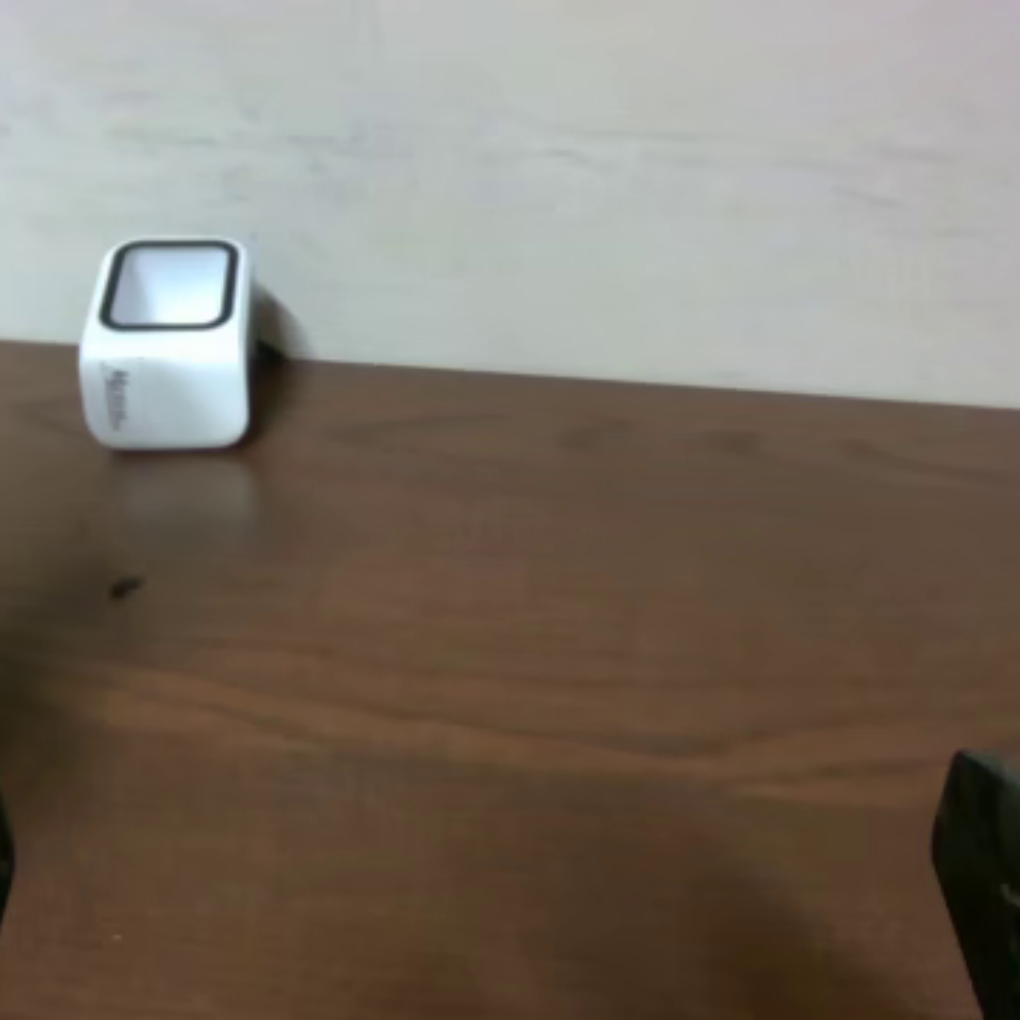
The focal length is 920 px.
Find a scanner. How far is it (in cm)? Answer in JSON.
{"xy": [168, 349], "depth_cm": 47.8}
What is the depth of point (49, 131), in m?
0.564
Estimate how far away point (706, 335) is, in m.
0.580
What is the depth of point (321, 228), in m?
0.574
